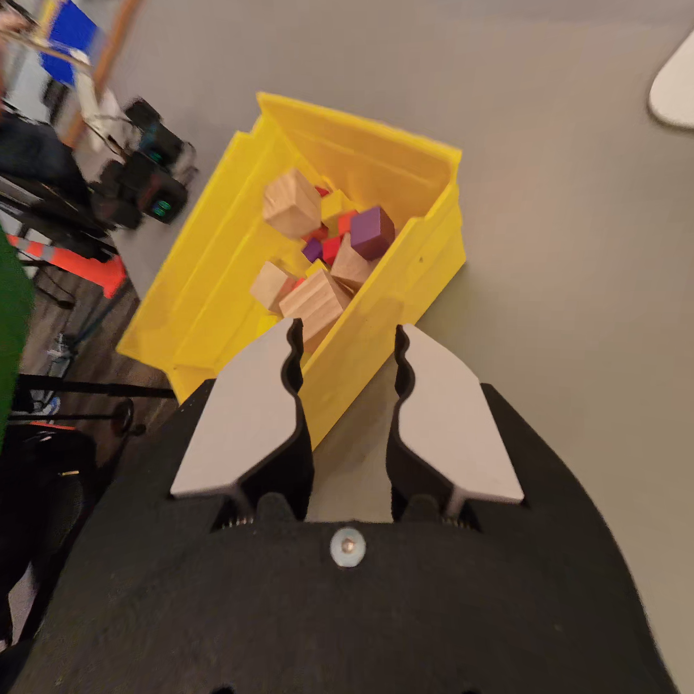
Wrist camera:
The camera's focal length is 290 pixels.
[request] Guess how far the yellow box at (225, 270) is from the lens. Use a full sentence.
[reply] The yellow box at (225, 270) sits 30.0cm from the camera.
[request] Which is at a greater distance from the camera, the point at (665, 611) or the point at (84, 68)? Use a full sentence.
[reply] From the camera's viewpoint, the farther of the point at (665, 611) and the point at (84, 68) is the point at (84, 68).
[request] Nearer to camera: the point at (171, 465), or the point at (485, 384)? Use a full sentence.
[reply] From the camera's viewpoint, the closer of the point at (171, 465) and the point at (485, 384) is the point at (171, 465).
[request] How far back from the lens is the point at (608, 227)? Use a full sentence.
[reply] Looking through the camera, the point at (608, 227) is about 18.6cm away.
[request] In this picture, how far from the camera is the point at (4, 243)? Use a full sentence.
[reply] The distance between the camera and the point at (4, 243) comes out to 21.8cm.
